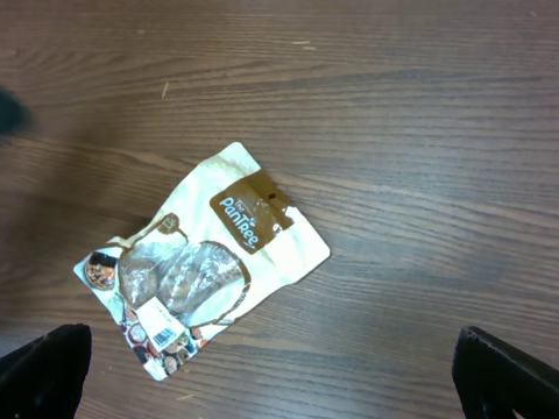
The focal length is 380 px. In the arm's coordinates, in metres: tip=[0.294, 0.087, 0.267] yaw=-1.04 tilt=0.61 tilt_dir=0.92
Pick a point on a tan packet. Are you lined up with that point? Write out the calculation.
Tan packet: pixel (230, 244)
Spot straight below the gripper: (344, 281)
Offset right in the image ~ -0.108 m
Offset up in the image ~ 0.035 m
Image right, in the arm's axes = (cos(yaw), sin(yaw)) = (cos(-1.04), sin(-1.04)) = (0.506, -0.862)
Image up, in the arm's axes = (-sin(yaw), cos(yaw)) = (0.862, 0.506)
Move = offset right * image right + offset up * image up = -0.108 * (0.506, -0.862) + 0.035 * (0.862, 0.506) = (-0.024, 0.111) m
Goal = tip + move = (0.294, 0.087) + (-0.024, 0.111) = (0.270, 0.198) m
Length of the move = sqrt((-0.024)**2 + 0.111**2) = 0.114 m
Lined up (within 0.02 m)? 0.114 >= 0.02, so no
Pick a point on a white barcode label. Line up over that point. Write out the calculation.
White barcode label: pixel (162, 326)
Spot straight below the gripper: (344, 281)
Offset right in the image ~ -0.183 m
Offset up in the image ~ -0.048 m
Image right, in the arm's axes = (cos(yaw), sin(yaw)) = (cos(-1.04), sin(-1.04)) = (0.506, -0.862)
Image up, in the arm's axes = (-sin(yaw), cos(yaw)) = (0.862, 0.506)
Move = offset right * image right + offset up * image up = -0.183 * (0.506, -0.862) + (-0.048) * (0.862, 0.506) = (-0.134, 0.133) m
Goal = tip + move = (0.294, 0.087) + (-0.134, 0.133) = (0.160, 0.220) m
Length of the move = sqrt((-0.134)**2 + 0.133**2) = 0.189 m
Lined up to begin with (within 0.02 m)? 0.189 >= 0.02, so no
